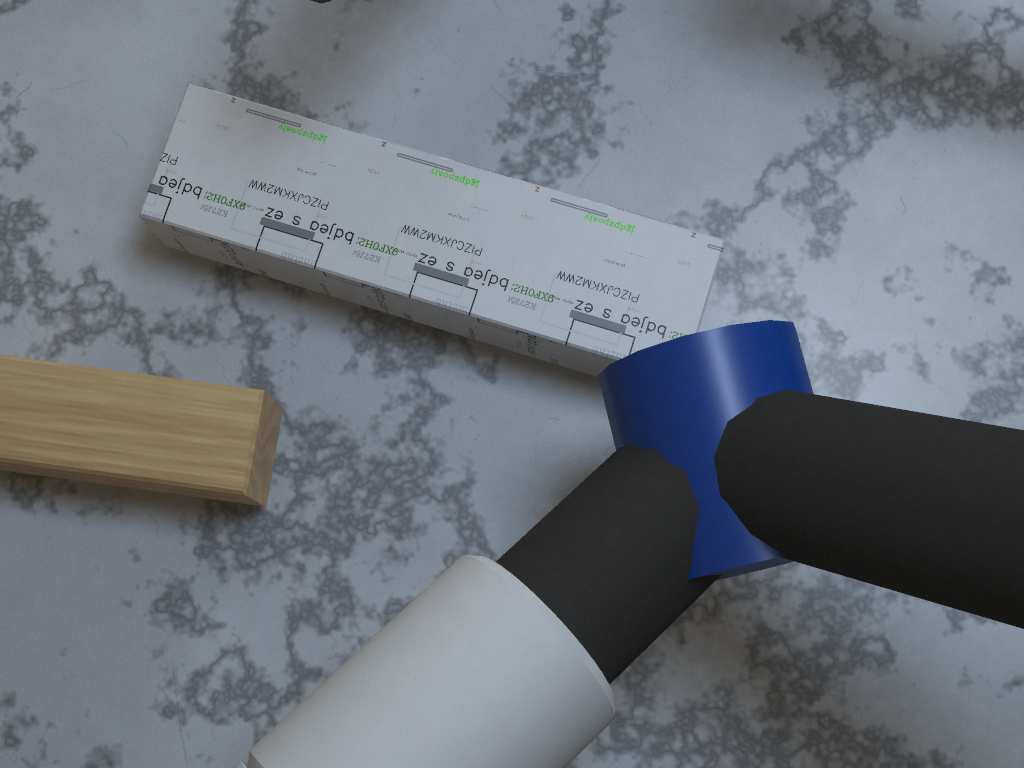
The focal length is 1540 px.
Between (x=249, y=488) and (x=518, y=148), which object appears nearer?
(x=249, y=488)

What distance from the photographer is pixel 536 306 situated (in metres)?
0.49

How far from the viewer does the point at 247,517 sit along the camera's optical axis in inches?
20.37

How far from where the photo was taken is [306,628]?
0.51 meters

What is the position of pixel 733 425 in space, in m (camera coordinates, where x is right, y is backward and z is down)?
(0.057, -0.399, 0.011)

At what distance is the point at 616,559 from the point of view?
15.51 inches

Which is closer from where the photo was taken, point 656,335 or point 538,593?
point 538,593

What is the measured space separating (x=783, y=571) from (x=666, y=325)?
0.09 m

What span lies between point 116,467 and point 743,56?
256 millimetres

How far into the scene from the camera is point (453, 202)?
49.6cm

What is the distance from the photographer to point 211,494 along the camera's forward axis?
0.50 meters

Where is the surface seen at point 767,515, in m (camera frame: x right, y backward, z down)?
(0.064, -0.386, 0.033)

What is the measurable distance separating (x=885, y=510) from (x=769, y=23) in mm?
247

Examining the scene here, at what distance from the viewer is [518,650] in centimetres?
37.7

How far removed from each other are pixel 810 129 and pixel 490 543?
18.1 cm

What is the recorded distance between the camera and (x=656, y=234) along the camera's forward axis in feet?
1.61

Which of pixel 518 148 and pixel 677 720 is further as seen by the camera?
pixel 518 148

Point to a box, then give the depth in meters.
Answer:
(424, 235), 0.494 meters
